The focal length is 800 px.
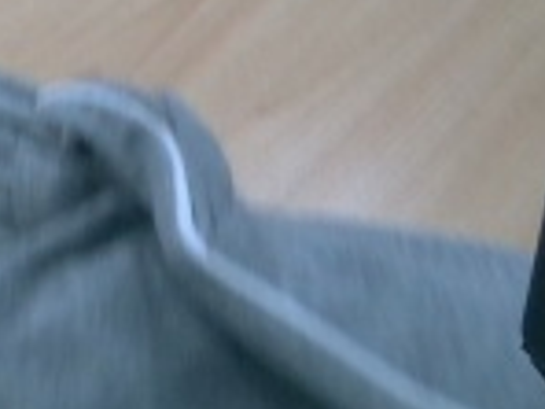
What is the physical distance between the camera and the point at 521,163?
0.237m

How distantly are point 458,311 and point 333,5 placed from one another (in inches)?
4.67

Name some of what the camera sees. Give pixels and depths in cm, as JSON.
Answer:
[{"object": "garment", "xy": [160, 392], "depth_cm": 18.2}]

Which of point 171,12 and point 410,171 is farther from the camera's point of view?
point 171,12

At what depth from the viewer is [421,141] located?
23.9cm

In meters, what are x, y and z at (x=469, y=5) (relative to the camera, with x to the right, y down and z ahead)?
(0.064, -0.066, 0.278)

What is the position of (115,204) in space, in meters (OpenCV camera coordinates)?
(-0.042, 0.000, 0.210)

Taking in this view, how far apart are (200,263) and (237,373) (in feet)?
0.091

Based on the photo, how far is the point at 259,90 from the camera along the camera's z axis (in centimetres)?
24.7

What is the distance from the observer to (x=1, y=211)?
0.206 m

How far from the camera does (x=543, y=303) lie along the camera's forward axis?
0.349 ft

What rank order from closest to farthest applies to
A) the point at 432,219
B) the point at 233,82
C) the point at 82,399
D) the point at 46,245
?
the point at 82,399 → the point at 46,245 → the point at 432,219 → the point at 233,82

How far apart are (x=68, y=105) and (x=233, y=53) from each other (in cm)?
6.0

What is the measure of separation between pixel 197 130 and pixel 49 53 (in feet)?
0.195

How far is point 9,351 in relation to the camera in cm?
18.3

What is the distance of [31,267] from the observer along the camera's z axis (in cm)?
19.8

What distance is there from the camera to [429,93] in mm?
251
